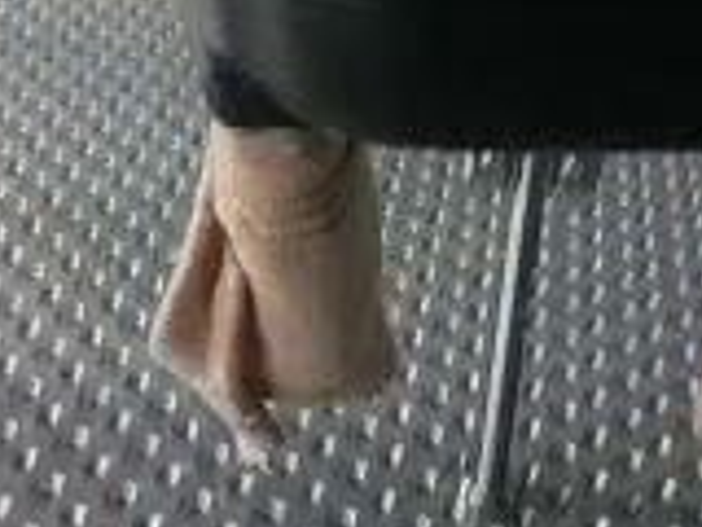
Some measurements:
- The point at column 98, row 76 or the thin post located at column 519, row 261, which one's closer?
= thin post located at column 519, row 261
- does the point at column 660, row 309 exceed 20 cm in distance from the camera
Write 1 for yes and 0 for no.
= 1
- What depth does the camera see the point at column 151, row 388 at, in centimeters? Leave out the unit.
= 41
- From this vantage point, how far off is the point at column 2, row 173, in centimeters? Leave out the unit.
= 52
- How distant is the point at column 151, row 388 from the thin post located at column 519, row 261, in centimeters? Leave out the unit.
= 14
